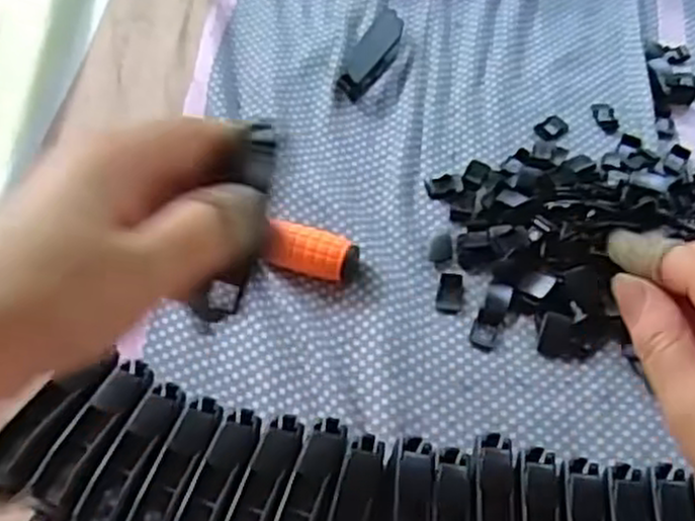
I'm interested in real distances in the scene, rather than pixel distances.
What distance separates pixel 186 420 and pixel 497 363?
0.469 ft

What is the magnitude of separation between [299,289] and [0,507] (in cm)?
15.8

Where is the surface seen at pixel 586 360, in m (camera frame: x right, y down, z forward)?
(0.113, 0.048, 0.351)

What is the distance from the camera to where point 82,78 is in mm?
453

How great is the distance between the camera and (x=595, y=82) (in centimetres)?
47.0

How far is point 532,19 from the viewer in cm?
50.5

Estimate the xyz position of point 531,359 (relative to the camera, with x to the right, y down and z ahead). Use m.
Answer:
(0.087, 0.047, 0.351)

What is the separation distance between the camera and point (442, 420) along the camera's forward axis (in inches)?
13.00

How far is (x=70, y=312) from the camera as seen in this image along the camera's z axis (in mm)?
197

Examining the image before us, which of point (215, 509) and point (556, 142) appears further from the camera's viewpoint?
point (556, 142)

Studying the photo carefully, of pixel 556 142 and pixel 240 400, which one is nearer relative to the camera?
pixel 240 400

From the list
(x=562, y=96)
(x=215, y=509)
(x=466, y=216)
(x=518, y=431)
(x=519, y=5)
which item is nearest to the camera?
(x=215, y=509)

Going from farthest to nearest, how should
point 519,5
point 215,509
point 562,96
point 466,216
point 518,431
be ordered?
point 519,5 > point 562,96 > point 466,216 > point 518,431 > point 215,509

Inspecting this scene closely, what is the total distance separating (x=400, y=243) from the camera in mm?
389

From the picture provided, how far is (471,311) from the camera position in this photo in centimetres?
36.5

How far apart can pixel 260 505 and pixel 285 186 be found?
0.17m

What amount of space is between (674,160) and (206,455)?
30.9cm

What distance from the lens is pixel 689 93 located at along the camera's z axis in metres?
0.47

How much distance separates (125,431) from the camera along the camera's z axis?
305mm

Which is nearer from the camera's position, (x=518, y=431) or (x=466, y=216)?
(x=518, y=431)

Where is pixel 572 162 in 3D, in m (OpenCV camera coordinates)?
(0.125, -0.053, 0.418)

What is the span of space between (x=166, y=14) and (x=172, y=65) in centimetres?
4.9

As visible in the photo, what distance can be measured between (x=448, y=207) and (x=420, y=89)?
3.64 inches
